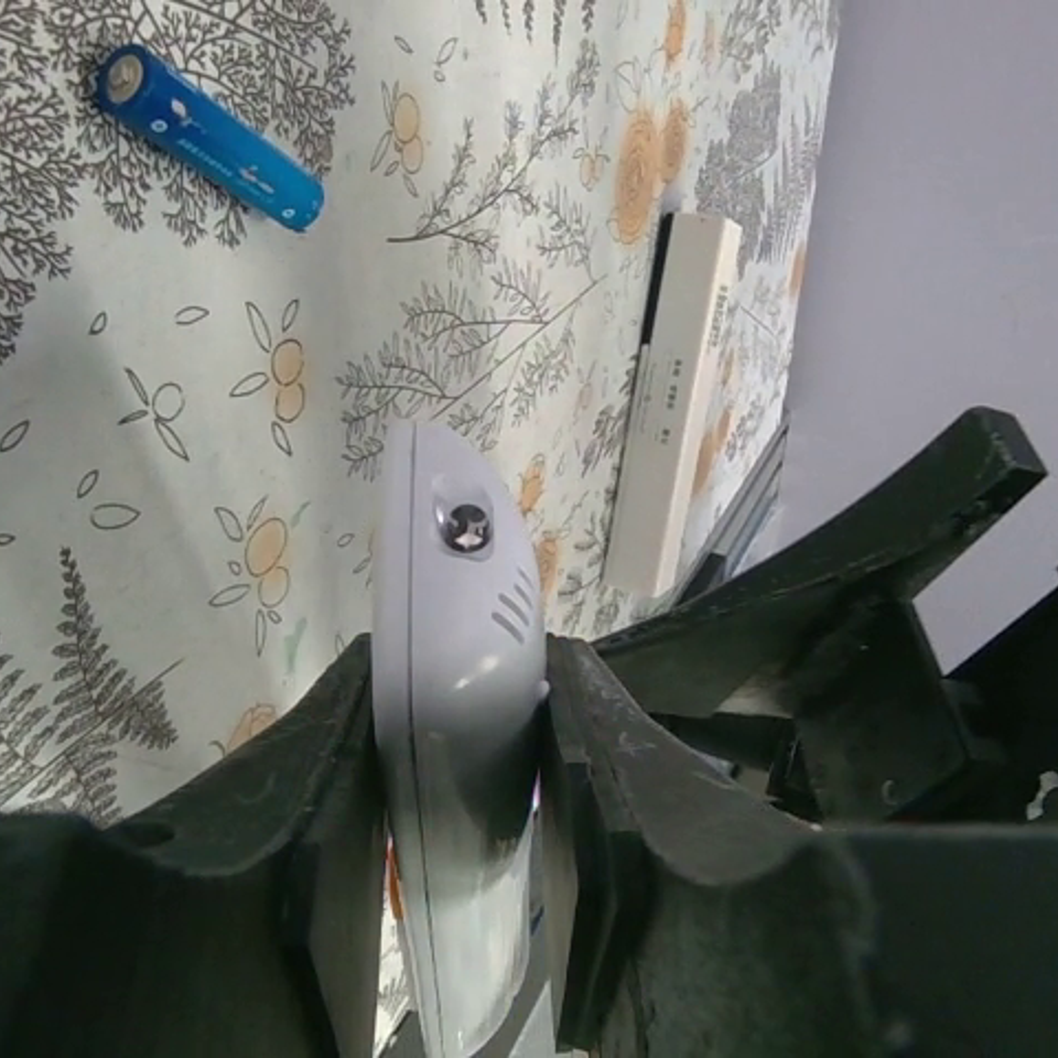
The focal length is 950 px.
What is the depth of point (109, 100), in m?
0.130
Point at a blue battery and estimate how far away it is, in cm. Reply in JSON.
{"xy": [146, 93], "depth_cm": 13.0}
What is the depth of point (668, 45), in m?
0.331
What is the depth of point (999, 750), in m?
0.211
